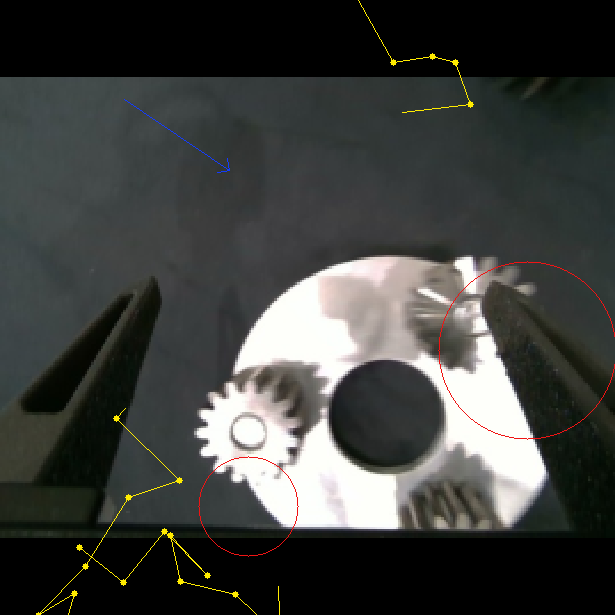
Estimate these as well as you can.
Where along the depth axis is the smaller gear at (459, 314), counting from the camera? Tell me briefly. About 0.174 metres from the camera.
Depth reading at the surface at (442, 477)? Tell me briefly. Estimated at 0.179 metres.
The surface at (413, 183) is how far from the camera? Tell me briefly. About 0.181 metres.
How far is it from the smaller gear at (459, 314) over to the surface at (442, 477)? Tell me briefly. Around 0.070 metres, point to point.
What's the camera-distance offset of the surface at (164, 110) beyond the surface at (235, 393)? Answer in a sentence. Depth difference is 0.029 metres.
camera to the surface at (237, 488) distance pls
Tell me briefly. Looks like 0.197 metres.
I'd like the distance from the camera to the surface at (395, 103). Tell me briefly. Roughly 0.180 metres from the viewpoint.
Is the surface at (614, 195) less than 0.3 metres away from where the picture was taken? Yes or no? yes
